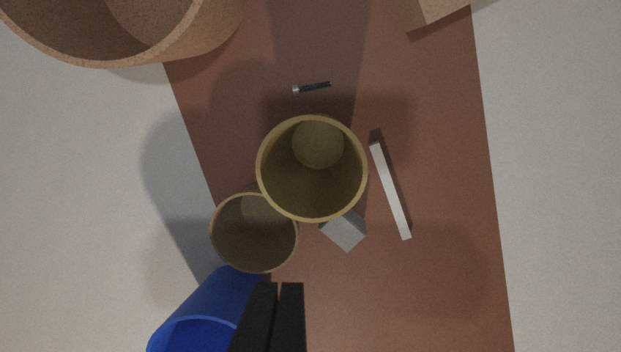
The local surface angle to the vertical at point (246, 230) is 15 deg.
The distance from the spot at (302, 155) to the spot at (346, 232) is 3 in.
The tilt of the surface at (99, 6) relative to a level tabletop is 86 deg.
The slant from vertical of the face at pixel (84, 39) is 3 deg.
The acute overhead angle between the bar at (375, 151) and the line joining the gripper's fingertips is 68 deg.
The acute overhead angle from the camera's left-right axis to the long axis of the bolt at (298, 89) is 11 deg.
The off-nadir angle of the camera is 19 deg.
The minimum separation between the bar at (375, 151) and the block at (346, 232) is 1 in.
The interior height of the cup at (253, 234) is 2 in.
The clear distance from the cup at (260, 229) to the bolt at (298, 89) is 3 in.
